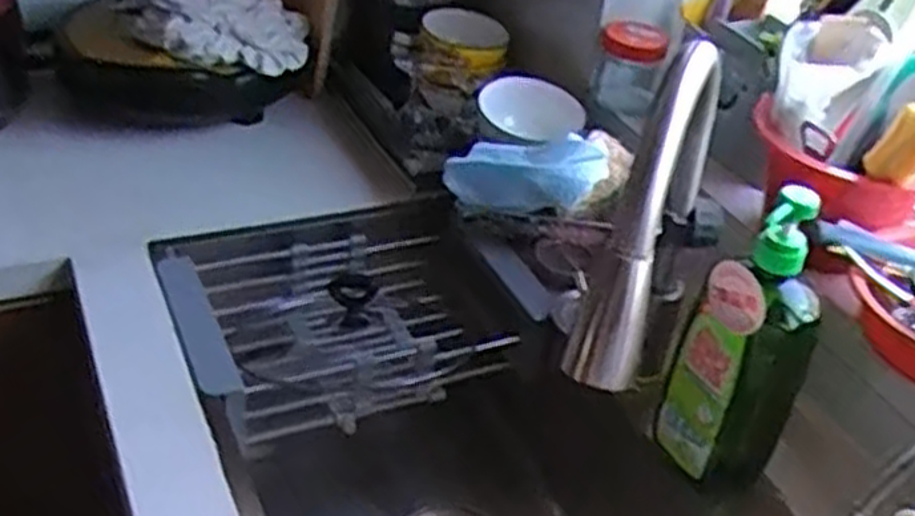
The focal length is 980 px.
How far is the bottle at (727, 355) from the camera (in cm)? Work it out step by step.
Endpoints: (812, 189), (697, 483)
Physical size ≈ 25.7 cm
Size in the image = √((812 − 697)² + (483 − 189)²) = 316 px
Depth = focal length × physical size ÷ size in the image = 980 × 25.7 ÷ 316 = 79.7 cm
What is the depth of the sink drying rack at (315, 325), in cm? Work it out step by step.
Endpoints: (152, 248), (519, 342)
Physical size ≈ 41.9 cm
Size in the image = √((519 − 152)² + (342 − 248)²) = 379 px
Depth = focal length × physical size ÷ size in the image = 980 × 41.9 ÷ 379 = 108.3 cm
